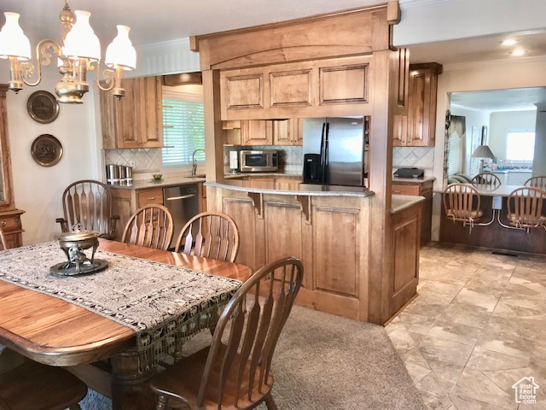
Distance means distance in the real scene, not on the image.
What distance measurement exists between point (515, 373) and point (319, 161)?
3231mm

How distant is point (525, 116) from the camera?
11.8 meters

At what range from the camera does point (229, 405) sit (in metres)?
1.60

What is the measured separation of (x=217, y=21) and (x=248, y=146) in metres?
3.65

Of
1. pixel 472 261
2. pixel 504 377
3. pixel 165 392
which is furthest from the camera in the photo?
pixel 472 261

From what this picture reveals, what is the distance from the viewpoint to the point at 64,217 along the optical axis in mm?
4789

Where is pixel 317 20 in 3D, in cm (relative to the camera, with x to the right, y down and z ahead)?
(34, -138, 335)

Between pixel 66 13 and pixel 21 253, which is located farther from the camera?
pixel 21 253

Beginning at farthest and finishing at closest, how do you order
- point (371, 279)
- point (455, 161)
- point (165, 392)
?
point (455, 161) > point (371, 279) > point (165, 392)

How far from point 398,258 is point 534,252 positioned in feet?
9.29

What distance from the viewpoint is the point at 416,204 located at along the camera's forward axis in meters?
3.81

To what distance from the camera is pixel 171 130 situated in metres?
6.20

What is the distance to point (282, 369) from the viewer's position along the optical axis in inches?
106

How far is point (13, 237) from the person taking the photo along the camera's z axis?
3996mm

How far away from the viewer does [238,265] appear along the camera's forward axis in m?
2.42

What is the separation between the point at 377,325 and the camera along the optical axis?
3.35 metres

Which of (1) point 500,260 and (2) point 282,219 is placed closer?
(2) point 282,219

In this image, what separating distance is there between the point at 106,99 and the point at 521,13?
419 cm

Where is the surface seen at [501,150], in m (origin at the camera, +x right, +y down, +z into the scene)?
(6.23, -1.48, 12.19)

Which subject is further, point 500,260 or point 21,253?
point 500,260

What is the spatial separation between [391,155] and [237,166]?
3.75m

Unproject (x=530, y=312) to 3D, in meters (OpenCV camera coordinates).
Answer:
(2.07, 0.86, 3.60)

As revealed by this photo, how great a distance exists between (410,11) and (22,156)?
151 inches
